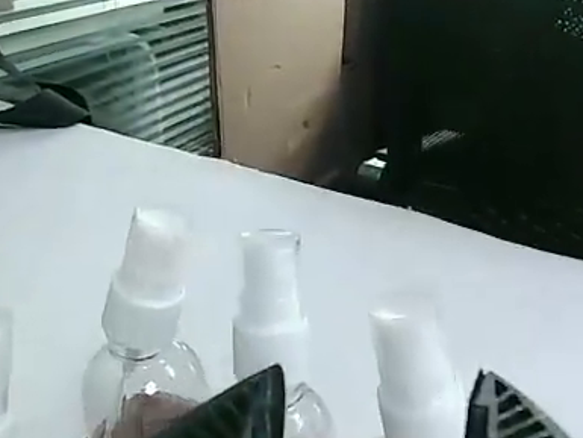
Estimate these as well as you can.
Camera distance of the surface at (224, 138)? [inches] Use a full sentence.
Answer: The distance between the camera and the surface at (224, 138) comes out to 51 inches.
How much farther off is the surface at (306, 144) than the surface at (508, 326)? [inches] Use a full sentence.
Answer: The depth gap between the surface at (508, 326) and the farther surface at (306, 144) is 45 inches.
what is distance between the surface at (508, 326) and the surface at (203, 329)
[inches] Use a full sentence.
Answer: Measured in 3D, the distance from the surface at (508, 326) to the surface at (203, 329) is 7 inches.
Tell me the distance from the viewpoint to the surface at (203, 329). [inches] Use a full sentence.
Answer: From where the picture was taken, the surface at (203, 329) is about 16 inches away.
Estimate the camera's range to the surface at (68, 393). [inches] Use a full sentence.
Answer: The camera sees the surface at (68, 393) at a depth of 14 inches.
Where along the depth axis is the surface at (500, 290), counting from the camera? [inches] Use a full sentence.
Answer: The scene depth at the surface at (500, 290) is 18 inches.
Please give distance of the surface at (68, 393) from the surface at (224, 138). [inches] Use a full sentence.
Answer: The segment joining the surface at (68, 393) and the surface at (224, 138) has a length of 38 inches.
